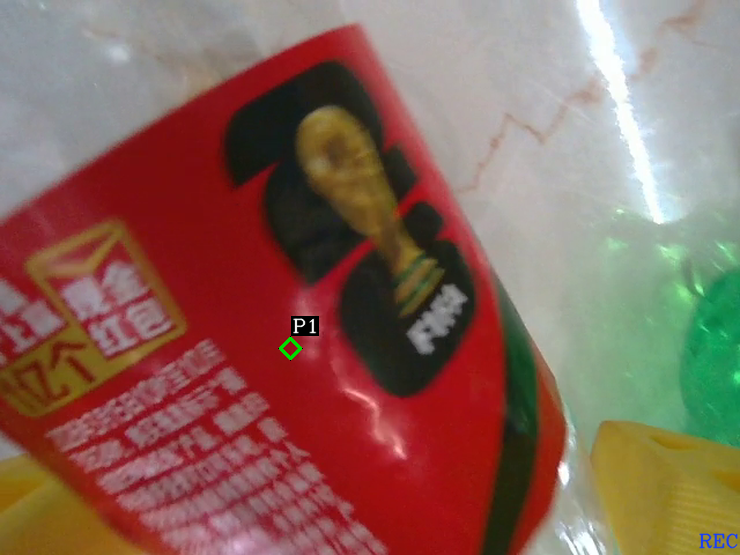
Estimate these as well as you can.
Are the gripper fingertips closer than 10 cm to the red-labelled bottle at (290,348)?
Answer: Yes.
